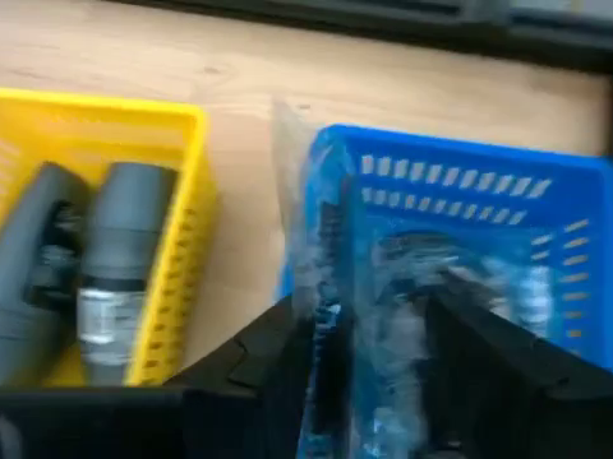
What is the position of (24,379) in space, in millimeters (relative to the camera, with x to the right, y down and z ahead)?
(-131, 70, 197)

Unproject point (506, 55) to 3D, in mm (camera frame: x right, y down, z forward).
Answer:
(120, -105, 240)

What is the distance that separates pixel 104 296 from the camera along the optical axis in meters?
0.190

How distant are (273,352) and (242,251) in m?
0.160

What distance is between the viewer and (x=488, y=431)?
0.071 meters

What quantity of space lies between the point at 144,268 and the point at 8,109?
0.103m

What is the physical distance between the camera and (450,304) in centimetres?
9.1

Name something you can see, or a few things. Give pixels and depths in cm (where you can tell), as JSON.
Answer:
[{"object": "clear crinkled packet", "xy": [383, 293]}, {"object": "blue tray", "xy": [493, 166], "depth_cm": 16.7}]

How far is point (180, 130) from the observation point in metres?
0.203

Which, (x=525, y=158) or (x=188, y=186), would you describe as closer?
(x=525, y=158)

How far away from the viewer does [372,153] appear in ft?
0.560

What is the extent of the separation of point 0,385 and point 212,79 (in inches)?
7.76

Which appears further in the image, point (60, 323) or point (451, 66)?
point (451, 66)

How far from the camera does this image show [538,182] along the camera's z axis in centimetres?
17.0

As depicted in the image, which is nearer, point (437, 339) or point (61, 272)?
point (437, 339)

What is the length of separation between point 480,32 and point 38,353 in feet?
0.953

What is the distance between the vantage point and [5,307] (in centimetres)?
19.2

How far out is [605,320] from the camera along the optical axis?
0.144 metres
